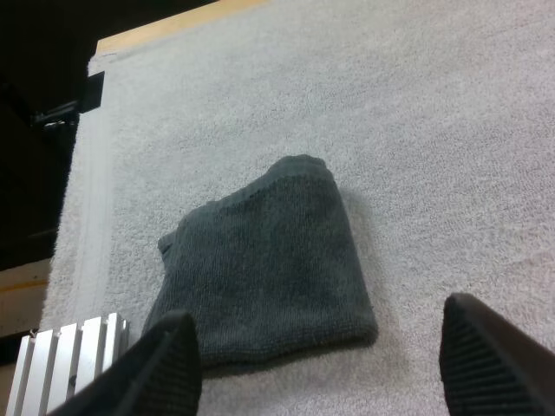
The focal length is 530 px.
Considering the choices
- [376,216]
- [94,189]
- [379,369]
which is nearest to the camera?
[379,369]

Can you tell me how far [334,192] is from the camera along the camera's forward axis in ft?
1.143

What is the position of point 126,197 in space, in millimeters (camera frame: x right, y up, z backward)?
(-140, 17, -458)

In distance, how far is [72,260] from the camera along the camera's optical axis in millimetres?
416

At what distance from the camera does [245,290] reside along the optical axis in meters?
0.307

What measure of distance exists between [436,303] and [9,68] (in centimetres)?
79.1

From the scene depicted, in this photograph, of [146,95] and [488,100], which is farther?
[146,95]

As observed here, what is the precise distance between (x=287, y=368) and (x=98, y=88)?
408 mm

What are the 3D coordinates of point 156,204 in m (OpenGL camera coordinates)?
(-0.110, 0.011, -0.441)

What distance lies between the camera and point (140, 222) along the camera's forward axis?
0.433 meters

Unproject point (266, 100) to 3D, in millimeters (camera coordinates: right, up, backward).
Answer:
(-20, 110, -496)

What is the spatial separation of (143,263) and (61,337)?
8.6cm

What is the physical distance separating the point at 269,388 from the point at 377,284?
0.309 feet

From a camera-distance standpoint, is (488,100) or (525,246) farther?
(488,100)

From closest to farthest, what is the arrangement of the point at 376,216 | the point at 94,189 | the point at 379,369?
the point at 379,369
the point at 376,216
the point at 94,189

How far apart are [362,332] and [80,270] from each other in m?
0.232

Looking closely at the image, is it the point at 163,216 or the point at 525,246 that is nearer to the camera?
the point at 525,246

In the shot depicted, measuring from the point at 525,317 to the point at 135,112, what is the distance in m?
0.407

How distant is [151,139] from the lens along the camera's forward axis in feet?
1.641

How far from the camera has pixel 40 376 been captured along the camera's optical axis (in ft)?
1.060

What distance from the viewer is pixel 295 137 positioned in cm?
45.3

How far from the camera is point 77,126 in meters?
0.551

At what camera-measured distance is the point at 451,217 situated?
0.363 metres
